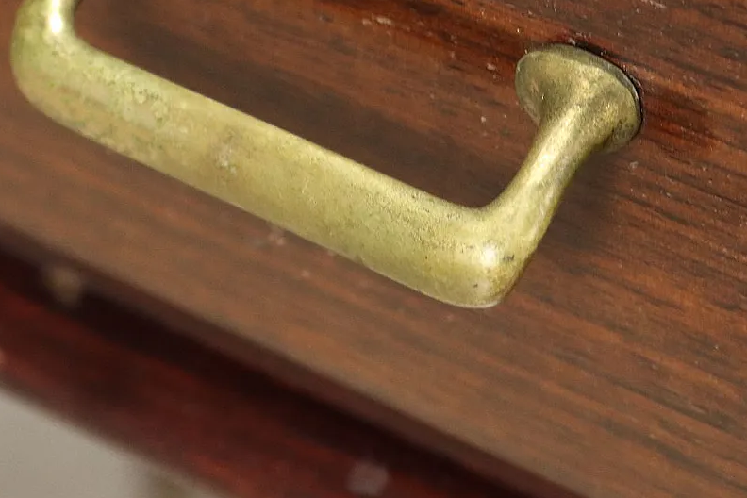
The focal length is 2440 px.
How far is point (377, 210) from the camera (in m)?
0.351
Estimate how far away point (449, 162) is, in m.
0.382
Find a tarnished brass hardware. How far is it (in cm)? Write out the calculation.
Pixel: (281, 156)
Opposite edges: (21, 11), (547, 219)
Apparent size = sqrt((547 - 21)^2 + (219 - 11)^2) = 566 px
True size ≈ 8.3 cm
Depth = focal length * true size / apparent size = 2440 * 8.3 / 566 = 35.8 cm
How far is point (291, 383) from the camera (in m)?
0.472
